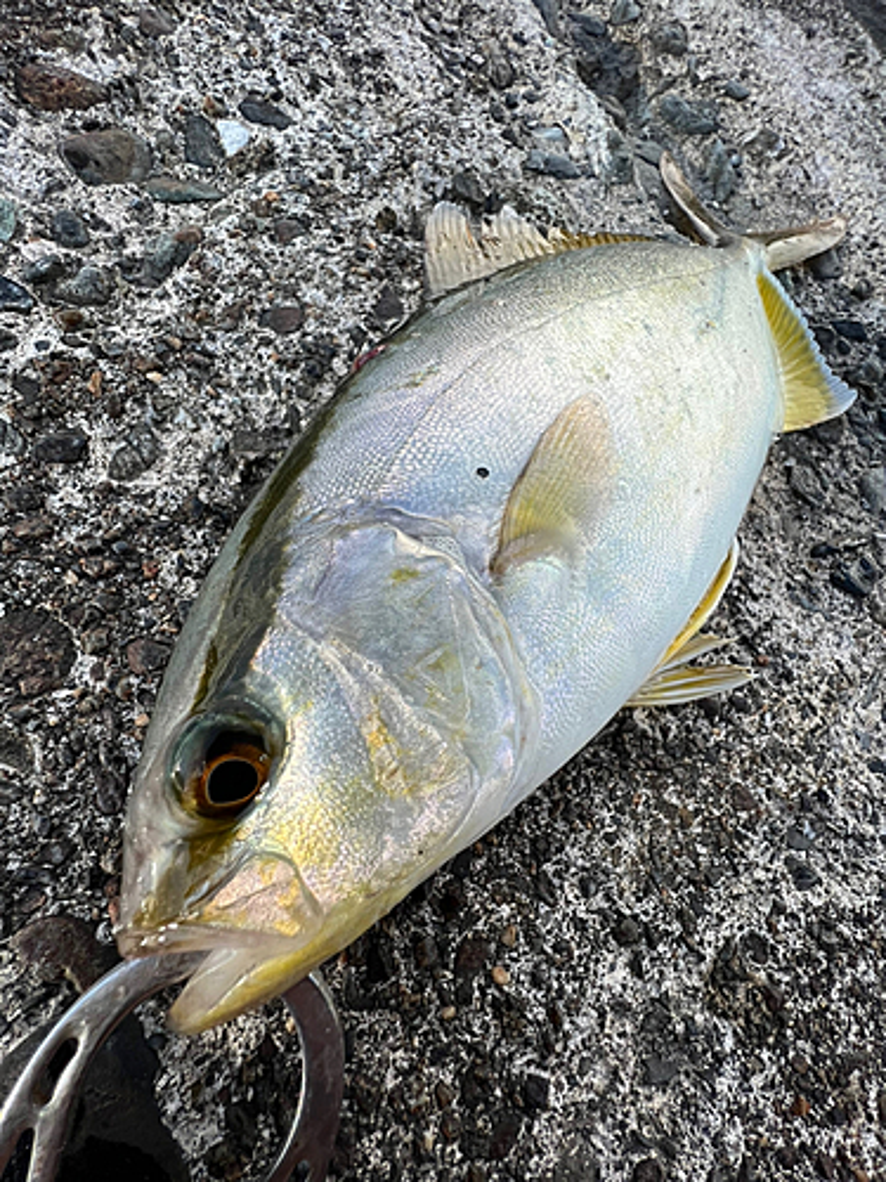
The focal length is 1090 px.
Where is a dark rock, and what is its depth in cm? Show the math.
Location: (57, 88)
Edges: (17, 79), (105, 98)
Size in pixels = √((105 − 17)² + (98 − 79)²) = 90 px
Real size ≈ 3.0 cm
Depth = focal length × real size ÷ size in pixels = 1090 × 3.0 ÷ 90 = 36.3 cm
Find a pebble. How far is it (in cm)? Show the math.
Location: (107, 157)
Edges: (62, 152), (150, 161)
Size in pixels = √((150 − 62)² + (161 − 152)²) = 88 px
Real size ≈ 3.0 cm
Depth = focal length × real size ÷ size in pixels = 1090 × 3.0 ÷ 88 = 37.2 cm
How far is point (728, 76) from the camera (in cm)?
48.2
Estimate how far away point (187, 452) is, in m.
0.328
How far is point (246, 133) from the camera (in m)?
0.389
